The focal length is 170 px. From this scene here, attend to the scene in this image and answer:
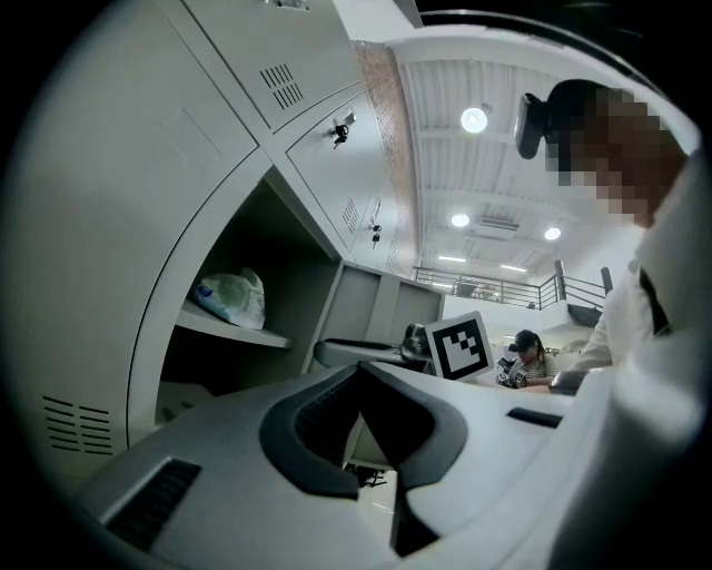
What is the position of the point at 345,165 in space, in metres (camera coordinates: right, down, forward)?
(-0.026, -0.263, 0.325)

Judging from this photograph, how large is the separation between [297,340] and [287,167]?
1.072 ft

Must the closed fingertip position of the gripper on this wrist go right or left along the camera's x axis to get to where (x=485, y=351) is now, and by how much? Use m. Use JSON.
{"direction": "right", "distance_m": 0.122}

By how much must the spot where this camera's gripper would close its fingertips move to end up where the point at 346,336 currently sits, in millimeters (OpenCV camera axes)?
(-30, 57, 235)

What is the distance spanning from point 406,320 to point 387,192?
0.517m

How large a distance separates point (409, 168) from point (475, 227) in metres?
2.809

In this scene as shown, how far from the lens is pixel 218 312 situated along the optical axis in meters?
0.232

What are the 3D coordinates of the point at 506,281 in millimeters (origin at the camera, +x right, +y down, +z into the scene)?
(5027, -111, 4554)

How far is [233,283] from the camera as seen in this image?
0.914ft

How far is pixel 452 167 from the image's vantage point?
314.1cm

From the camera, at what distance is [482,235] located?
4321mm

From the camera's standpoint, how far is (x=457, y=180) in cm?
338.5

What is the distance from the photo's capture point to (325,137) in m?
0.247

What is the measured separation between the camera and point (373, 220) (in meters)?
0.524

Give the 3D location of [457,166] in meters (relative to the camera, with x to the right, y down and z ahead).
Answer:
(2.316, -2.720, 3.058)

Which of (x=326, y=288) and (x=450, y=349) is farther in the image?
(x=326, y=288)

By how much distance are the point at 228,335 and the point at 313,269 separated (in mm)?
242

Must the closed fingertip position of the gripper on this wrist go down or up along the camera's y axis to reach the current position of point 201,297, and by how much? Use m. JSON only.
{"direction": "up", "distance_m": 0.029}

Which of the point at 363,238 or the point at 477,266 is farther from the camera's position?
the point at 477,266

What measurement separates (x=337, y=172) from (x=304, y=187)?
4.40 inches

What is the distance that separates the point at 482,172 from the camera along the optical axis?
2.887 m

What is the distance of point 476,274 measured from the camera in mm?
5121

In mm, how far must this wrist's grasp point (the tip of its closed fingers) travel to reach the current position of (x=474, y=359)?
113

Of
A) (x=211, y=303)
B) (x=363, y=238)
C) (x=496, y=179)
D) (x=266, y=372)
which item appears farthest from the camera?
(x=496, y=179)

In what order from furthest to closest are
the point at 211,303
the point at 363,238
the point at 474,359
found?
the point at 363,238 > the point at 211,303 > the point at 474,359

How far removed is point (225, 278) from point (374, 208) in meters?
0.458
